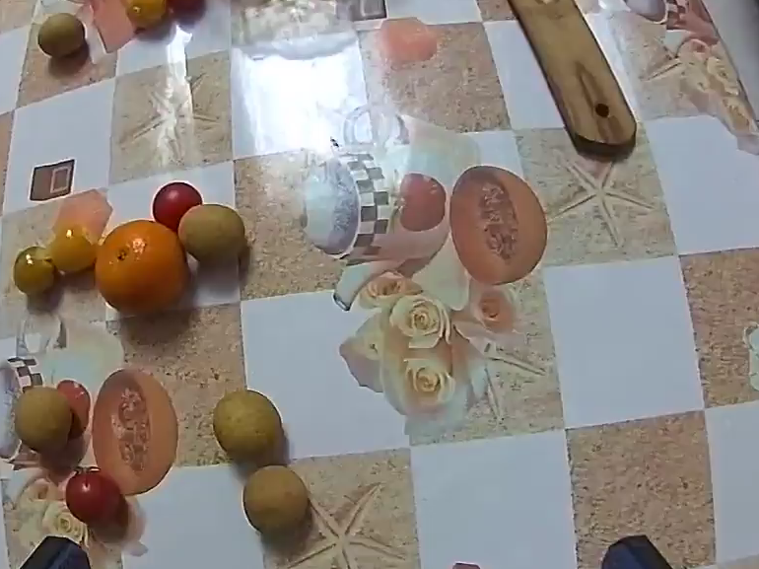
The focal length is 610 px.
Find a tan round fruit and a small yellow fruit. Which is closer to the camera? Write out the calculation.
Tan round fruit: at (272, 496), depth ≈ 21.9 cm
Small yellow fruit: at (32, 269), depth ≈ 24.5 cm
Compare the depths: 21.9 < 24.5
Closer to the camera: tan round fruit
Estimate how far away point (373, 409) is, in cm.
24.0
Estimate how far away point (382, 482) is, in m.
0.24
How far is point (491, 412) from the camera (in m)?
0.23
